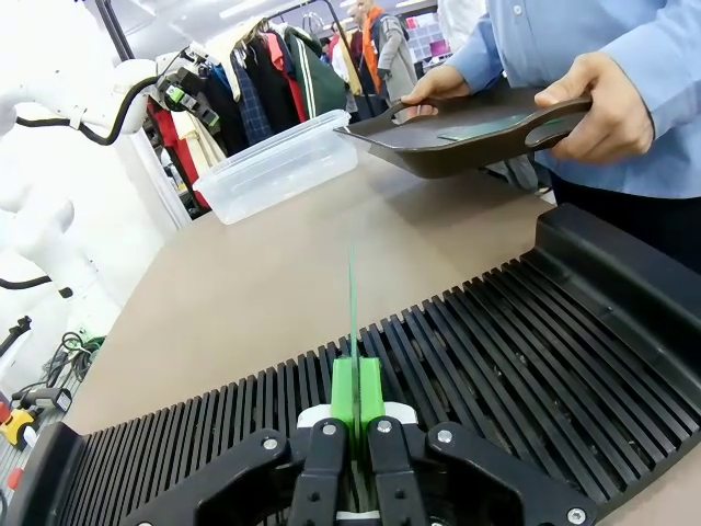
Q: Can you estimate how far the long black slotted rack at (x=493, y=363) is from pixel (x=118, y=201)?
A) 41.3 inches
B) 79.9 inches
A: B
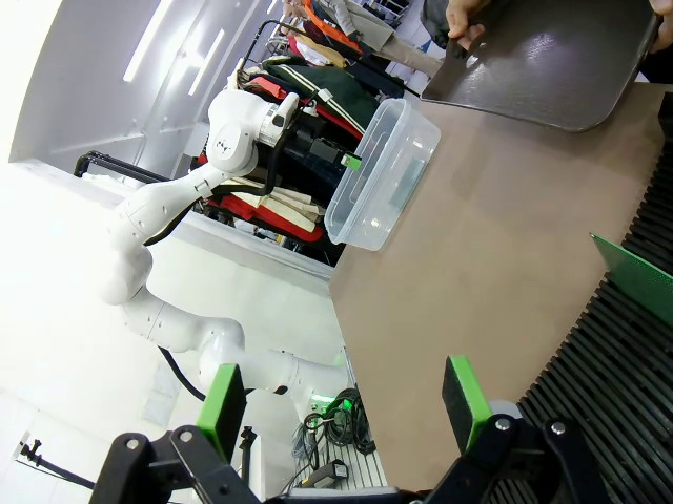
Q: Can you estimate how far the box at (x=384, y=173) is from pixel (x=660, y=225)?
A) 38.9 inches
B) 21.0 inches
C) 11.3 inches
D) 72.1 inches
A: B
